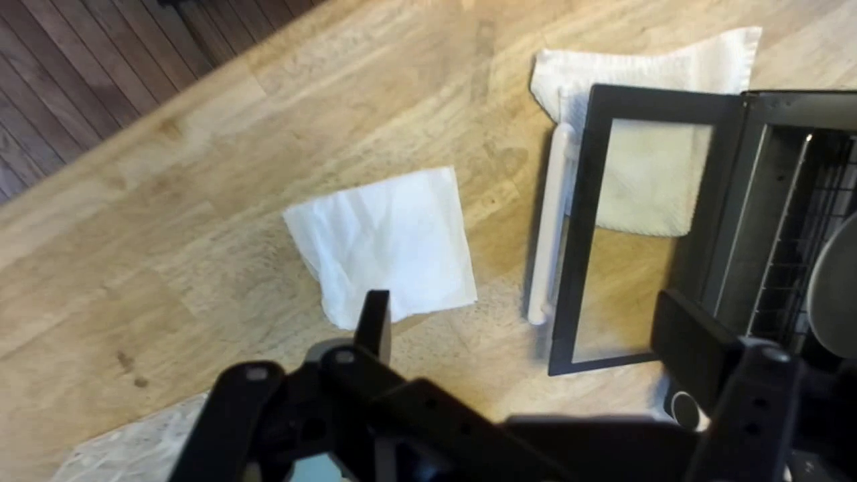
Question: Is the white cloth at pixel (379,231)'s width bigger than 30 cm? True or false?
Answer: false

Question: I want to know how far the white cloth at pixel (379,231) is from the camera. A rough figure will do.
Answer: 47 cm

